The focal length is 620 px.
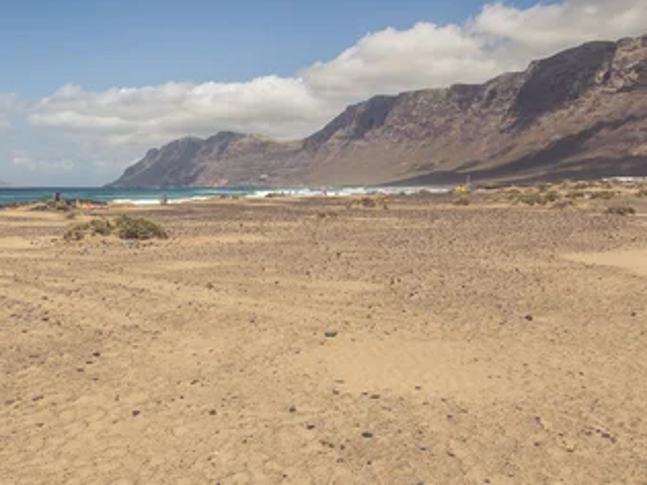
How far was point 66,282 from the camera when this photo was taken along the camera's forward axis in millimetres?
15715

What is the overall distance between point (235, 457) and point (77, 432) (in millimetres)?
1836

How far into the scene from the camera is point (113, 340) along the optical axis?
10059 millimetres

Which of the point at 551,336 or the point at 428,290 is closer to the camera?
the point at 551,336

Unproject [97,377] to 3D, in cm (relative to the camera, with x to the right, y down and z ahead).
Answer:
(-306, 183, 817)

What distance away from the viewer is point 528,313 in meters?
12.1

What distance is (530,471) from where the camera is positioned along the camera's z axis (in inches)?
222

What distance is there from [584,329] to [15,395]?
904cm

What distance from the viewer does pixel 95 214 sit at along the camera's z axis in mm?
52321

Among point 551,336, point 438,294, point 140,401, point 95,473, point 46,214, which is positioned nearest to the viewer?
point 95,473

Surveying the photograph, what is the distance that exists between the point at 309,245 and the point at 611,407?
18.3 meters

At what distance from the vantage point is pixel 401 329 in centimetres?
1083

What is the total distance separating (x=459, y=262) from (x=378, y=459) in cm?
1416

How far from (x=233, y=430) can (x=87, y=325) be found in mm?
5626

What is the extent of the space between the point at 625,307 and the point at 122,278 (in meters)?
12.2

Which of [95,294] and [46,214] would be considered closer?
[95,294]

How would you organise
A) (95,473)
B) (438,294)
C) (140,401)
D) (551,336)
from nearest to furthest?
1. (95,473)
2. (140,401)
3. (551,336)
4. (438,294)

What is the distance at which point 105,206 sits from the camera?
219 ft

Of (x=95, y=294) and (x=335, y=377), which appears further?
(x=95, y=294)

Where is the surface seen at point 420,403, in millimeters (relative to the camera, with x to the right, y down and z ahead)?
(1148, 1944, 7381)

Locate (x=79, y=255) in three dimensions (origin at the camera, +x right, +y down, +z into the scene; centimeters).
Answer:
(-864, 49, 2143)

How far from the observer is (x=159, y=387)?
783 centimetres

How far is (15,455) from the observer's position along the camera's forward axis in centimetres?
578
